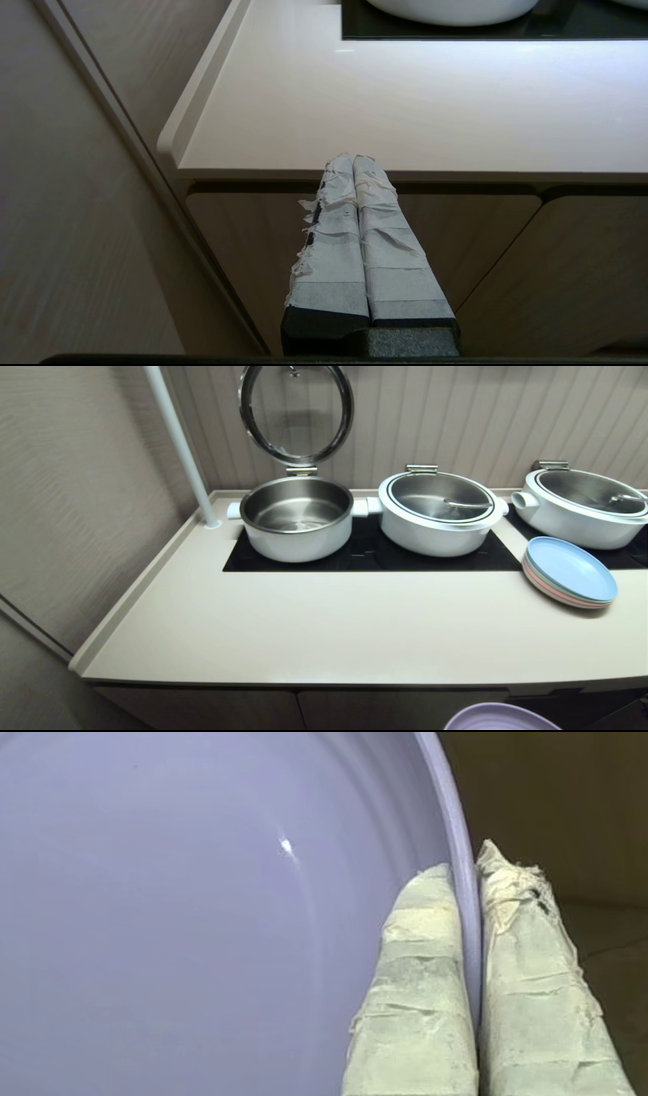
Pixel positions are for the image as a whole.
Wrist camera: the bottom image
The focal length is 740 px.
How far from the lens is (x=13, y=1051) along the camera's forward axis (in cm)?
18.0

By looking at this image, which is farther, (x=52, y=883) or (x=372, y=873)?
(x=52, y=883)

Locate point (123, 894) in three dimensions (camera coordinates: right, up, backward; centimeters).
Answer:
(-4.5, 0.5, -17.4)

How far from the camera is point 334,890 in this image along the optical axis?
151mm

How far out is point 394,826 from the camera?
0.14 metres

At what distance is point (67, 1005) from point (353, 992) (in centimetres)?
7.1

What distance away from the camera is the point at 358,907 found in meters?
0.15

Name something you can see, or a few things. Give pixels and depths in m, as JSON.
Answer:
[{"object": "dish", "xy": [60, 944], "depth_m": 0.179}]

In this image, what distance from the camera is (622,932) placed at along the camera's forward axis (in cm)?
90.9

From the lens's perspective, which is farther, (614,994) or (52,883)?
(614,994)

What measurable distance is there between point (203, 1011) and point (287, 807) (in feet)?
0.15

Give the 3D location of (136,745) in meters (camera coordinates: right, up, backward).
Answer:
(-0.042, 0.039, -0.176)

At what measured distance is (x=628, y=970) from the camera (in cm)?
90.0

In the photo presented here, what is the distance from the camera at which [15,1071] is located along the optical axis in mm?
178

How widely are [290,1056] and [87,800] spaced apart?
3.11 inches

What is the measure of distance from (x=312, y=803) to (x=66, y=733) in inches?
2.70

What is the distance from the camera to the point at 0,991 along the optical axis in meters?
0.18
